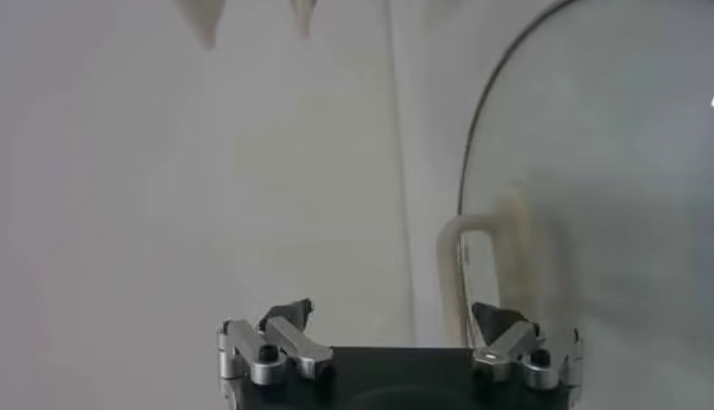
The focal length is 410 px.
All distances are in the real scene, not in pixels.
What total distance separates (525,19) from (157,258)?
19.36 inches

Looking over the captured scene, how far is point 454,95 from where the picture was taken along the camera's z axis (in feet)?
1.179

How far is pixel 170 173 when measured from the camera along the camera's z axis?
0.534 m

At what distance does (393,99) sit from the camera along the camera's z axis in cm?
55.3

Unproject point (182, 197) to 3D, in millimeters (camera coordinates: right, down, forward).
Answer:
(-221, -10, 536)

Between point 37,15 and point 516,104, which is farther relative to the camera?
point 37,15

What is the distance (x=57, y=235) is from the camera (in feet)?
1.721

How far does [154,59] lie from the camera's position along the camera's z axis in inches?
20.93

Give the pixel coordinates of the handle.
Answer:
(451, 266)

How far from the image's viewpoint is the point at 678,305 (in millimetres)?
164

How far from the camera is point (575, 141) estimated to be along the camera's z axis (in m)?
0.213

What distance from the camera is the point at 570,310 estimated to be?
0.788ft

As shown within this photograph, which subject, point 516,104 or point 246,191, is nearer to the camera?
point 516,104

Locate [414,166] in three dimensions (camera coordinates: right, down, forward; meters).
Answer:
(0.070, -0.047, 0.495)

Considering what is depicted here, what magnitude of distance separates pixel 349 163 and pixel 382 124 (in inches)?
2.69

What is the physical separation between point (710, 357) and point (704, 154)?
79 millimetres

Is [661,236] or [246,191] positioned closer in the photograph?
[661,236]

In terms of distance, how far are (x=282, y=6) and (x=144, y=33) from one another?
0.176 m
